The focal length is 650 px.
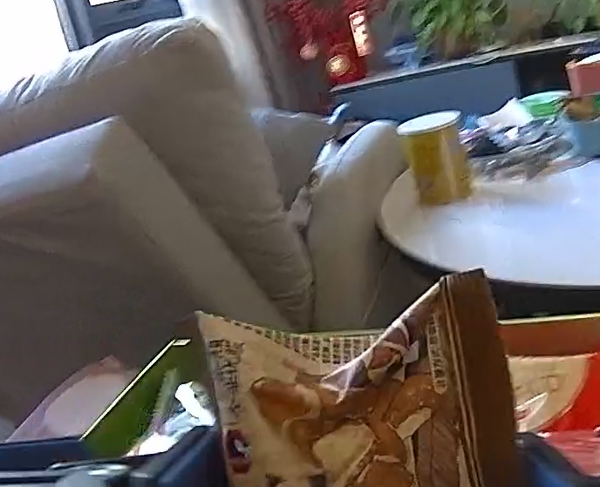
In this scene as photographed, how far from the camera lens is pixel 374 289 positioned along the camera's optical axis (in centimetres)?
83.8

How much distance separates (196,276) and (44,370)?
0.925 ft

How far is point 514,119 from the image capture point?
3.423 ft

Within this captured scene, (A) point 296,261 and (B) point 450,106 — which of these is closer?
(A) point 296,261

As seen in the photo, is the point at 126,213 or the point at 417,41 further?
the point at 417,41

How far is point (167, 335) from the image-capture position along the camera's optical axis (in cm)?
60.5

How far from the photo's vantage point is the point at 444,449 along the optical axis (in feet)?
0.400

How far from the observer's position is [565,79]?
207.8 cm

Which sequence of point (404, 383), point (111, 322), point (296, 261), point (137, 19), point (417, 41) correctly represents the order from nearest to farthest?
point (404, 383) → point (111, 322) → point (296, 261) → point (137, 19) → point (417, 41)

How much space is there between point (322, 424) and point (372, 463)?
0.013 meters

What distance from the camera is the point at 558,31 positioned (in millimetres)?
2146

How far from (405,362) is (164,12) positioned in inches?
90.58

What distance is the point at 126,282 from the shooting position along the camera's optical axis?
546mm

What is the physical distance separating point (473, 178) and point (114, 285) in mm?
582

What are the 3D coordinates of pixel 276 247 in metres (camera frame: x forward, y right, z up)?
(0.675, -0.024, -0.004)

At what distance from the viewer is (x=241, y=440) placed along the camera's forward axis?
0.124 meters

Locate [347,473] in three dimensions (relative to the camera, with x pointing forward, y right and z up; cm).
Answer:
(12.2, 0.9, -4.5)
